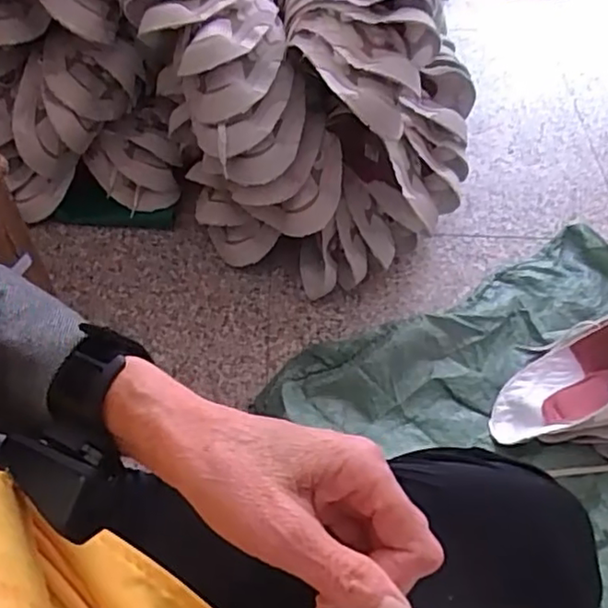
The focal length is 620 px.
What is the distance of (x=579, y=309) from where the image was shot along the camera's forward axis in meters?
0.860

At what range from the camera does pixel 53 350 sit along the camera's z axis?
28.3 cm

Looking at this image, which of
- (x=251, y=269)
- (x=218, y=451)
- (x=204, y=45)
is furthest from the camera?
(x=251, y=269)

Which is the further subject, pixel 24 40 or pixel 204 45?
pixel 24 40

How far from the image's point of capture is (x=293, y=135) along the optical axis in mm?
709

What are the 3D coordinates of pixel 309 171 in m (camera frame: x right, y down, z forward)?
(0.007, -0.166, 0.772)

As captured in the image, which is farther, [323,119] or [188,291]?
[188,291]

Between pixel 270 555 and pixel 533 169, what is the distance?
0.905 metres

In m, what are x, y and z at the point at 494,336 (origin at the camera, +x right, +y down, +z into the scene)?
(0.243, 0.041, 0.820)

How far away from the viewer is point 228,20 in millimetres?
645

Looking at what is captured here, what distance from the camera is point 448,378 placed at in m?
0.800

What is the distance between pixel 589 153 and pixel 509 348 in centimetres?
39.3

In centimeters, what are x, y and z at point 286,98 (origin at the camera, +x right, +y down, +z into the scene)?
(-2.1, -23.5, 69.6)

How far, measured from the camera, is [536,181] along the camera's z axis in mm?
992

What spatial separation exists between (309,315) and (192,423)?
0.613 m

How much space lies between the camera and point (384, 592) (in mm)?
237

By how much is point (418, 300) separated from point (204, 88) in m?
0.418

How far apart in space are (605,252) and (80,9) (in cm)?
75.2

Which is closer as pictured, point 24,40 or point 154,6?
point 154,6

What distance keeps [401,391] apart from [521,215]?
364 millimetres

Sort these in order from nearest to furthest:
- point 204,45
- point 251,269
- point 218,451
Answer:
point 218,451 < point 204,45 < point 251,269

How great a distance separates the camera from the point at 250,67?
65.6 cm

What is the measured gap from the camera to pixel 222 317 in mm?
863
